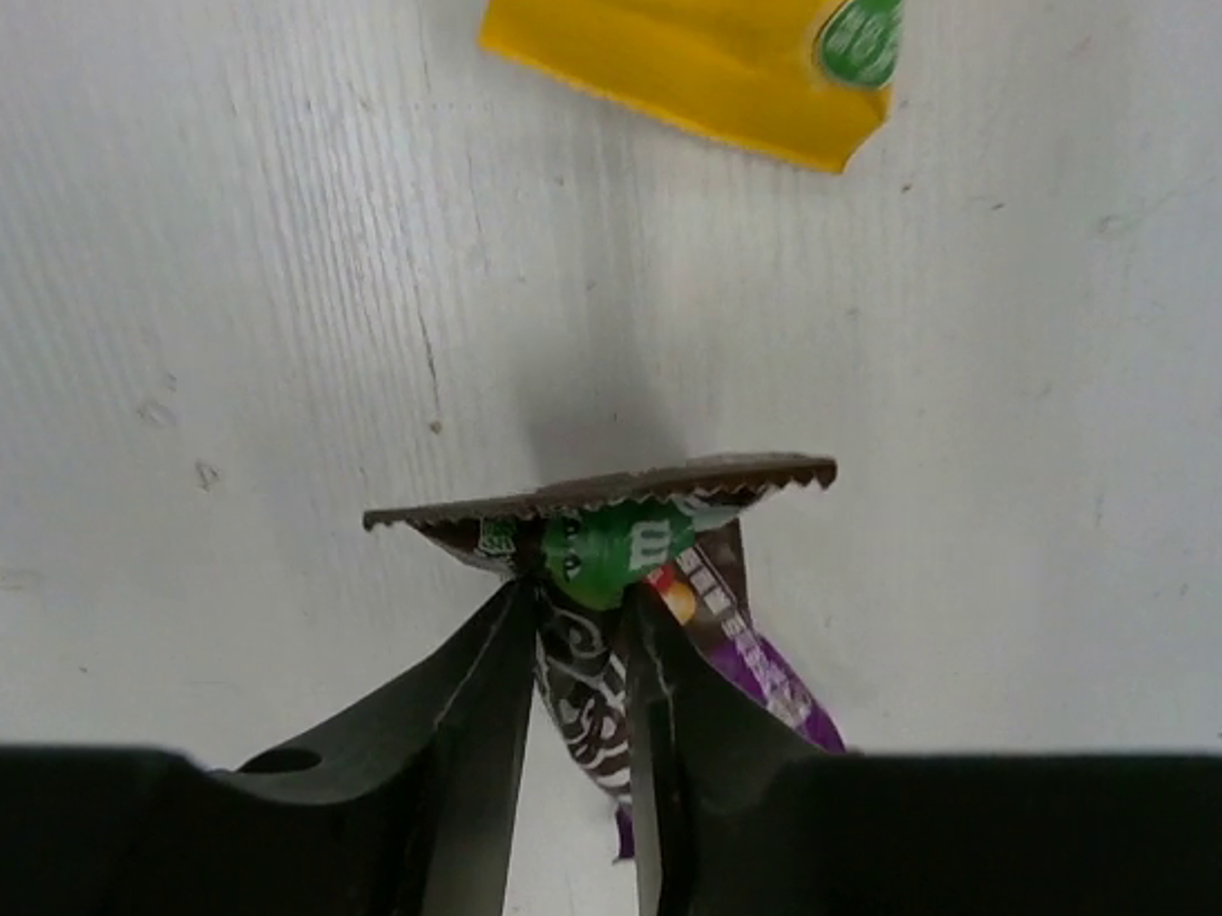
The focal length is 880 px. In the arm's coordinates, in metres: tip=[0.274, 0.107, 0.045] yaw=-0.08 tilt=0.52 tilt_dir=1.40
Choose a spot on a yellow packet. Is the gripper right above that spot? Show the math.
Yellow packet: at (756, 52)
Going straight down, the gripper lands at: (578, 604)
Error right in the picture ~ 0.027 m
Error up in the picture ~ 0.085 m
Picture right, in the arm's axes = (cos(yaw), sin(yaw)) = (cos(-0.08), sin(-0.08)) = (0.997, -0.080)
Picture up, in the arm's axes = (-sin(yaw), cos(yaw)) = (0.080, 0.997)
Move = error right * picture right + error up * picture up = 0.027 * (0.997, -0.080) + 0.085 * (0.080, 0.997) = (0.034, 0.083) m
Goal = tip + move = (0.274, 0.107) + (0.034, 0.083) = (0.308, 0.190) m
Distance to move = sqrt(0.034**2 + 0.083**2) = 0.090 m
Lined up (within 0.02 m)? 0.090 >= 0.02, so no
